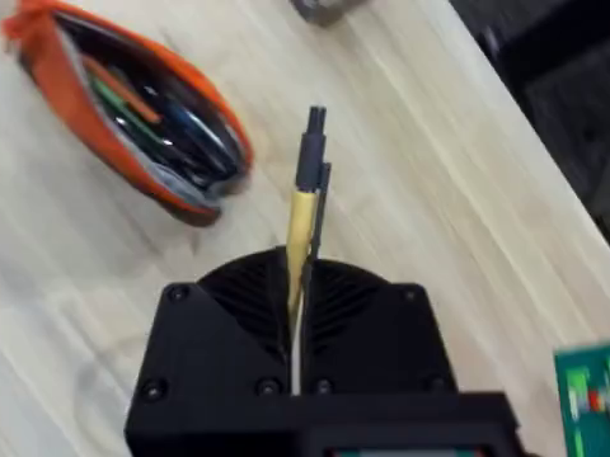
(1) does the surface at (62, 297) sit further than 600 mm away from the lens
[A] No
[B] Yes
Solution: A
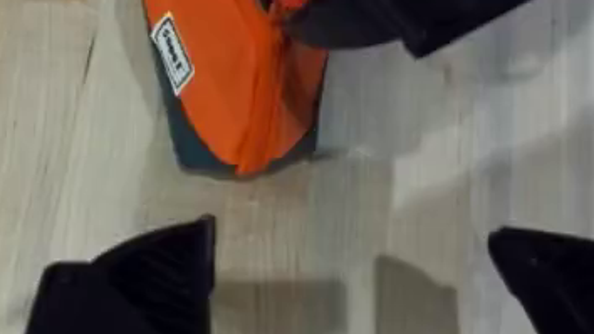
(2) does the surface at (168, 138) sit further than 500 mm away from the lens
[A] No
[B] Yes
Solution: A
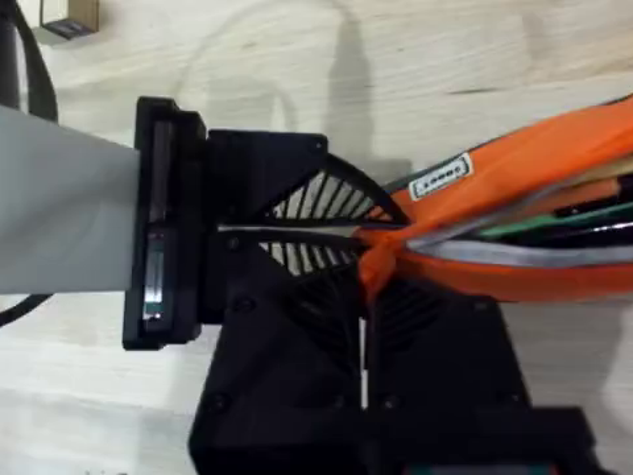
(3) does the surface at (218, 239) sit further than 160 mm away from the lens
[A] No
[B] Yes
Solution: B
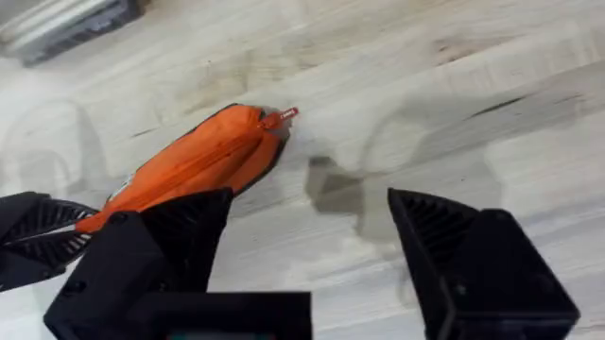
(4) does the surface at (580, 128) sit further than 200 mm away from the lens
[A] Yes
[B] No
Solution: A
